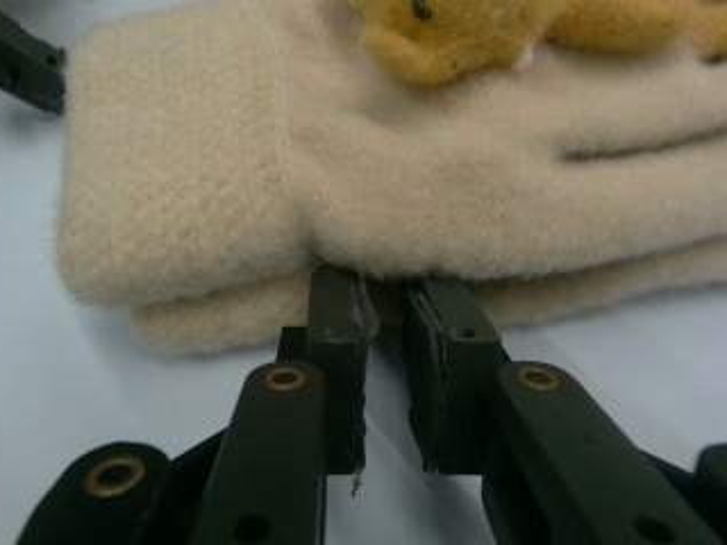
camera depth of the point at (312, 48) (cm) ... 10.2
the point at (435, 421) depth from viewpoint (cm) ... 7.5
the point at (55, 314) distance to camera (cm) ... 12.9
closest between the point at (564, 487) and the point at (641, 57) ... point at (564, 487)
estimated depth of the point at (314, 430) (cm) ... 5.9
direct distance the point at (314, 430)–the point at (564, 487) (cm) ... 2.8
